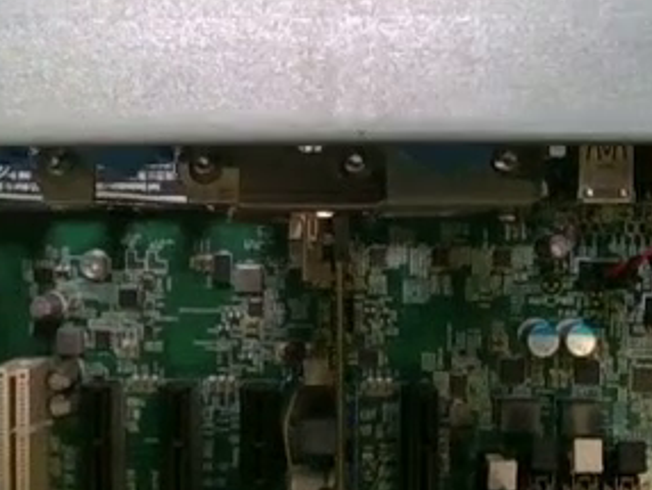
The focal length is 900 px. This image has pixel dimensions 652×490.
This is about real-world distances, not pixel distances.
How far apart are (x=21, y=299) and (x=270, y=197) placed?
13.5 cm

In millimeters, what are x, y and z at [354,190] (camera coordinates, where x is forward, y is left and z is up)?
(122, -4, 7)

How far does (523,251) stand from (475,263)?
1.3 centimetres

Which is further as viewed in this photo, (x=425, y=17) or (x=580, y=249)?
(x=580, y=249)

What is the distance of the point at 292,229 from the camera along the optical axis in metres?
0.230

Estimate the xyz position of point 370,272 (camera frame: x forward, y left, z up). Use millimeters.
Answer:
(233, -11, -7)

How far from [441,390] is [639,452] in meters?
0.049

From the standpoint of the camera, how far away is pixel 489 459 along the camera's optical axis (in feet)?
0.711

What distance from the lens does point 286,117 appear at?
80 mm

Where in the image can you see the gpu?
(336,402)

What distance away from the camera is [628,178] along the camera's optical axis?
0.215 meters

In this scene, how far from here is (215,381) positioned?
23.4 centimetres

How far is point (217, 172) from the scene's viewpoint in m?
0.122

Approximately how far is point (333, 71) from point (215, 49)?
1.1 centimetres

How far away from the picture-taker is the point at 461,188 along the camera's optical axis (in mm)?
122

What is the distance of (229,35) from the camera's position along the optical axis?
8.0cm

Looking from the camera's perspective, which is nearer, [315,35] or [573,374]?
[315,35]
